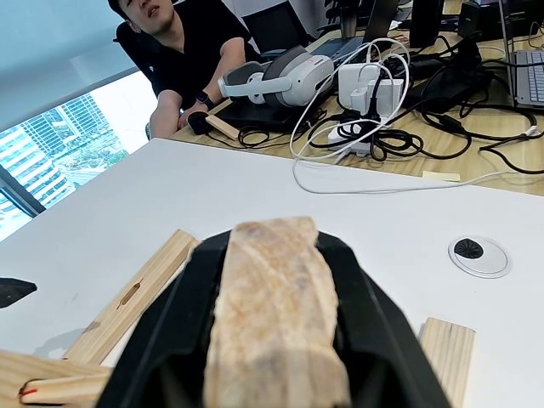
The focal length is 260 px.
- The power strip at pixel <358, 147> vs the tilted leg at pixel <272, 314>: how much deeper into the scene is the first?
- 34.9 centimeters.
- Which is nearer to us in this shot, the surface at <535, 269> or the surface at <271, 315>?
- The surface at <271, 315>.
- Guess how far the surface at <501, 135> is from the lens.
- 36.6 centimeters.
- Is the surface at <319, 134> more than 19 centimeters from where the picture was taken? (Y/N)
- Y.
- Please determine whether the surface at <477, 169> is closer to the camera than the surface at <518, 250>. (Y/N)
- N.
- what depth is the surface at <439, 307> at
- 23.1 centimeters.
